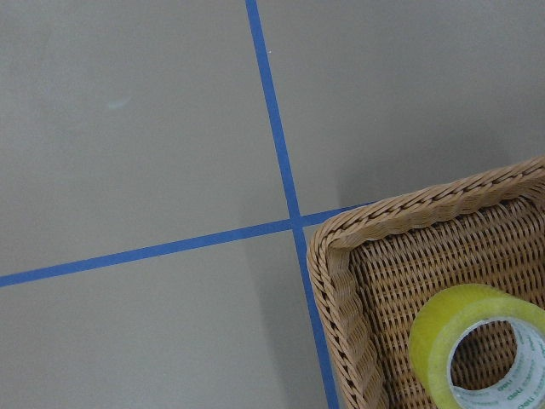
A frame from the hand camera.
> Estimate the camera's range to the spot at pixel [303, 66]. (in m) Answer in a sentence.
Seen from the camera, the spot at pixel [303, 66] lies at a depth of 0.365 metres.
> What's the distance to the spot at pixel [268, 295] from the camera position? (in m) Answer in a sentence.
The camera is separated from the spot at pixel [268, 295] by 0.369 metres.
> Can you tell if the spot at pixel [447, 316] is more than 0.74 metres away from the camera? (Y/N)
N
